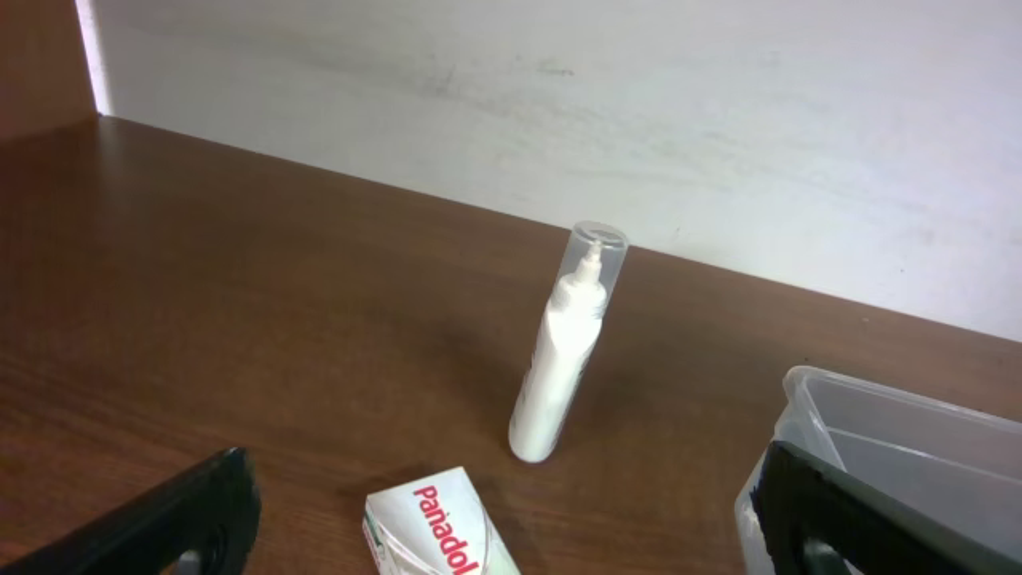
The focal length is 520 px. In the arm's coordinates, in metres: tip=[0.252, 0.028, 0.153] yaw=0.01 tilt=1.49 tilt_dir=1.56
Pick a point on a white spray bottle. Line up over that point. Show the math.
White spray bottle: at (598, 245)
Going straight down, the gripper lands: below the image
Gap right in the image ≈ 0.049 m
Gap up in the image ≈ 0.167 m
Image right, in the arm's axes = (cos(yaw), sin(yaw)) = (cos(0.01), sin(0.01)) = (1.000, 0.010)
Image up, in the arm's axes = (-sin(yaw), cos(yaw)) = (-0.010, 1.000)
Move = gap right · image right + gap up · image up = 0.049 · (1.000, 0.010) + 0.167 · (-0.010, 1.000) = (0.047, 0.167) m
Target = tip + move = (0.252, 0.028) + (0.047, 0.167) = (0.299, 0.195) m
Distance to move = √(0.047² + 0.167²) = 0.173 m
Already lined up (within 0.02 m)? 0.173 ≥ 0.02, so no
